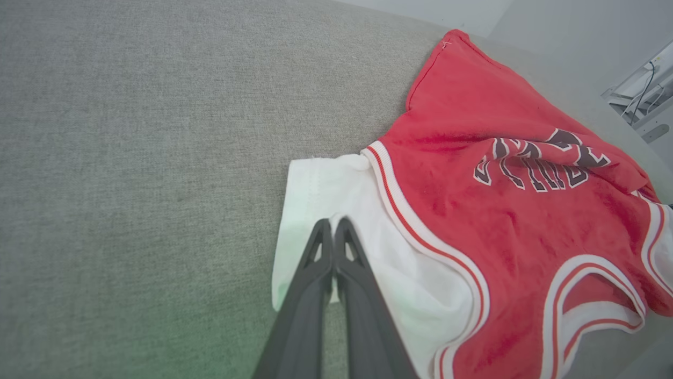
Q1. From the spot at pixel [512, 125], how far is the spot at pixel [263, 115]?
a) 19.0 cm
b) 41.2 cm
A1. a

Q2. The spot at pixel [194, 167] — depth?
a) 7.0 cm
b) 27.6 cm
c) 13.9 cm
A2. c

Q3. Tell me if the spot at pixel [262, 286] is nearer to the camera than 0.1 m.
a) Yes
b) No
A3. b

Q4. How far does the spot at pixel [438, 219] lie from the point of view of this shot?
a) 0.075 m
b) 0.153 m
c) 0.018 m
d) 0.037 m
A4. b

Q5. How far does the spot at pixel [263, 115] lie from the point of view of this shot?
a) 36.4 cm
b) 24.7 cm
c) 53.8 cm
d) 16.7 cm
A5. d

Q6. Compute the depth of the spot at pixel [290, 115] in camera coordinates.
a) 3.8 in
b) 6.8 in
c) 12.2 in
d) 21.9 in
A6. b

